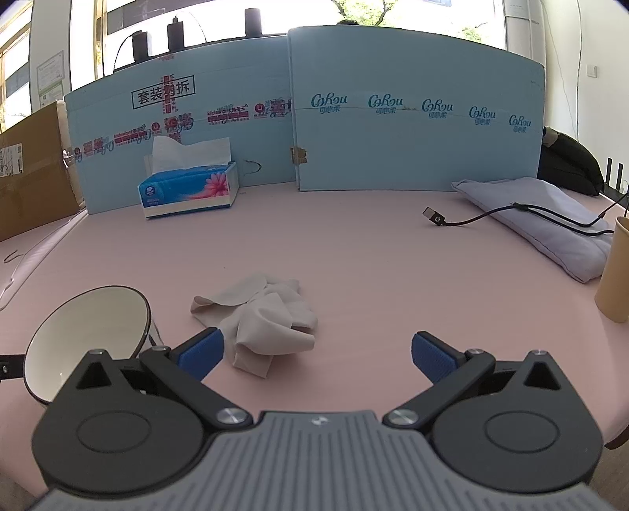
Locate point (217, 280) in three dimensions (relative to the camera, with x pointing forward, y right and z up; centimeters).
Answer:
(29.1, -10.1, -1.9)

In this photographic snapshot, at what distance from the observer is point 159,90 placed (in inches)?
16.67

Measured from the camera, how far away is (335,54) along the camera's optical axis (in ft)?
1.223

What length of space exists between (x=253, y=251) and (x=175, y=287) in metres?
0.100

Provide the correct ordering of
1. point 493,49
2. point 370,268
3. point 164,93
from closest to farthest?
point 370,268
point 493,49
point 164,93

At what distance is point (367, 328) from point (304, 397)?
0.078 m

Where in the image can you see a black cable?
[519, 206]

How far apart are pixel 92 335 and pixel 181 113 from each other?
454 millimetres

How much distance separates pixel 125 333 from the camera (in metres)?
0.154

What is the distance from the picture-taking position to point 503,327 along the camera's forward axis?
8.31 inches

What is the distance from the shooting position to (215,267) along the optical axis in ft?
1.018

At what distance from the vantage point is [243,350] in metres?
0.179

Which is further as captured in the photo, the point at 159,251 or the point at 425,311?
the point at 159,251

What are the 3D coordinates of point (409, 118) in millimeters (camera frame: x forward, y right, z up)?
(424, 154, 235)

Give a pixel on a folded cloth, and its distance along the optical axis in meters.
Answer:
(524,229), 0.324 meters

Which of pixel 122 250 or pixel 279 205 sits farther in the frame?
pixel 279 205

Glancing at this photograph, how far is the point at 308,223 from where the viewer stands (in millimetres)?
392

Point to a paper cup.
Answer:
(617, 271)

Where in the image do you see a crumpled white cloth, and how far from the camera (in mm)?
(267, 318), 184 mm

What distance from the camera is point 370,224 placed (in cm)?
38.3

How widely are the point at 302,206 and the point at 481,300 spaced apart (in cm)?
29.4
